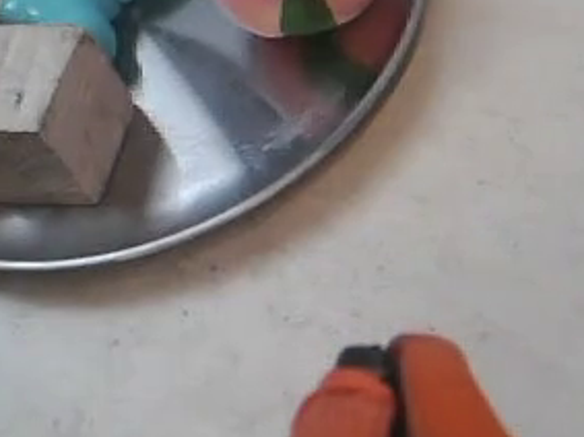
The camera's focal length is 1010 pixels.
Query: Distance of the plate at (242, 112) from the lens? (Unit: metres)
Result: 0.408 m.
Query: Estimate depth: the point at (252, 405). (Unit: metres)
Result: 0.340 m.
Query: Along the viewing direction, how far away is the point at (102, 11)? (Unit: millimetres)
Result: 425 mm.
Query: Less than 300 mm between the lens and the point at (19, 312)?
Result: No.
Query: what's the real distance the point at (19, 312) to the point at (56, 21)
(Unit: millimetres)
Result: 114 mm.
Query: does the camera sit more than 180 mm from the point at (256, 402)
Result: Yes.
